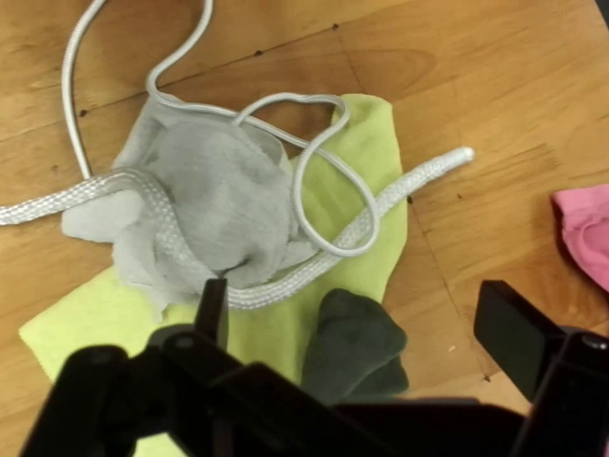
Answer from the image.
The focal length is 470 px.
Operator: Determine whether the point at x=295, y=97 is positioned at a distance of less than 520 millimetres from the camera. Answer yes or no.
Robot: Yes.
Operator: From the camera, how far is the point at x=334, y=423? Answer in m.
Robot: 0.08 metres.
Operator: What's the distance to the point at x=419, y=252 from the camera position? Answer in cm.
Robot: 38 centimetres.
